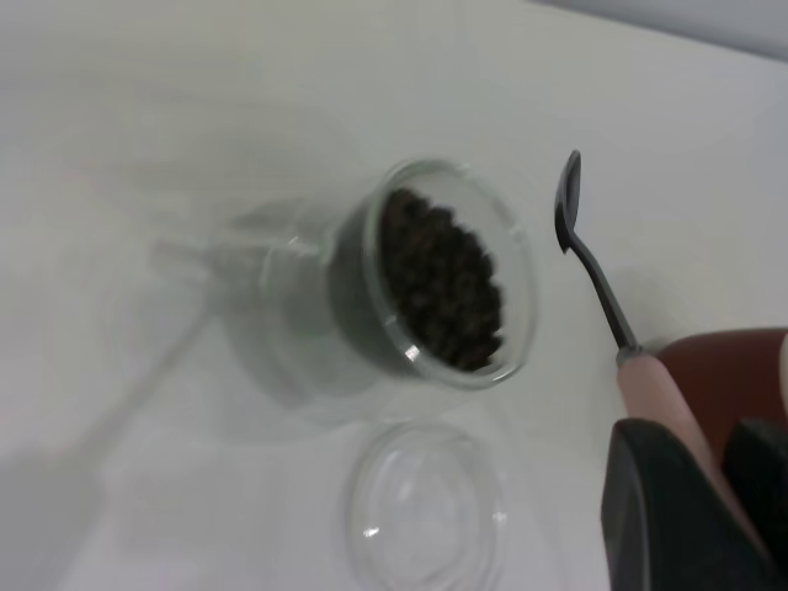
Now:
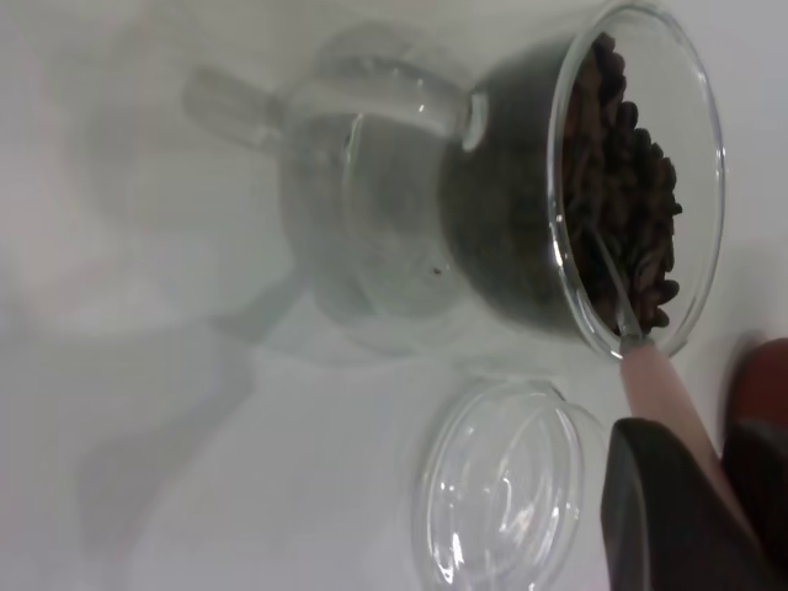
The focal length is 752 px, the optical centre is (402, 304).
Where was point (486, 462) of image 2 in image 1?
[406, 492]
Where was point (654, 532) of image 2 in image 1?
on the gripper
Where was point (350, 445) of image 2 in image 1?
[278, 500]
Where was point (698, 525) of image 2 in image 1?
on the gripper
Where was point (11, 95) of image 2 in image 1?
out of view
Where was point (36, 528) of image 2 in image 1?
out of view
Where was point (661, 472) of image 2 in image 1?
on the gripper
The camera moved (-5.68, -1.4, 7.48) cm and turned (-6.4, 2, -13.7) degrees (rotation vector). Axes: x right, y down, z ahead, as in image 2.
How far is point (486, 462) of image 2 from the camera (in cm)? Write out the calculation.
Match in image 1: (406, 492)
Lens distortion: small
Without the rotation = (406, 492) rotated by (6.4, -2, 13.7) degrees = (346, 398)
Disparity in x = 346 - 486 = -140 px
Pixels from centre = 346 - 402 = -56 px
Depth = (focal length × move right - pixels from centre × move ahead) / disparity = (752 × (-5.68) - (-56) × 7.48) / (-140) = (-4271.36 - (-418.88)) / (-140) = -3852.48 / (-140) = 27.5 cm
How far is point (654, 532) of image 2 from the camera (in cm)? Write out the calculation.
Match in image 1: it moves with the camera, so can't triangulate
Depth by eye ≈ 9.1 cm
